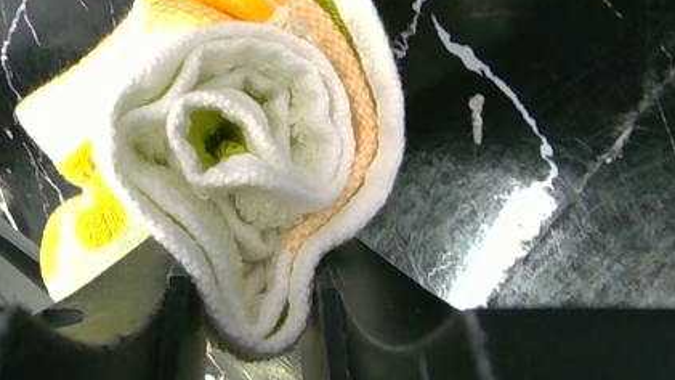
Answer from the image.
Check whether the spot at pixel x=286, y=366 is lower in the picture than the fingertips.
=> Yes.
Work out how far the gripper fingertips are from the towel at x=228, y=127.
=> Looks like 4.4 cm.
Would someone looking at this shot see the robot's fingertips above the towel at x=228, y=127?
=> No.
